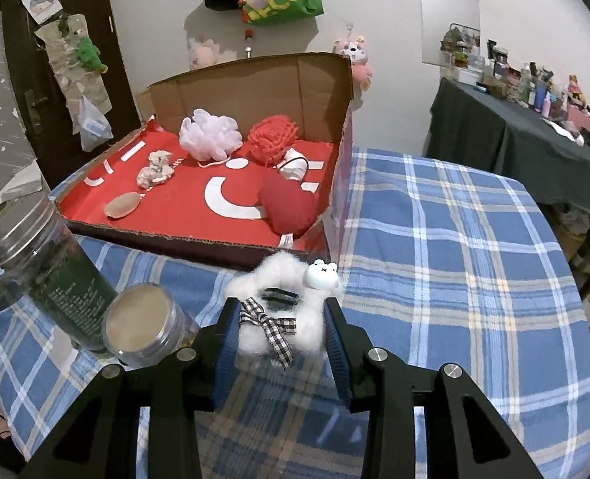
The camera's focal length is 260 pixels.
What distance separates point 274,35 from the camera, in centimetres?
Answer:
93.5 centimetres.
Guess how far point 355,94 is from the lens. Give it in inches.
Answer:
42.0 inches.
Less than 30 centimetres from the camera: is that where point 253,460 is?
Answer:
Yes.
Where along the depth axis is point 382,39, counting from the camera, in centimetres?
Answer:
83.7 centimetres.
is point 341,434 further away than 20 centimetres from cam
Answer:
No.
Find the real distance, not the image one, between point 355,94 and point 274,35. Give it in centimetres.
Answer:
48.7 centimetres.
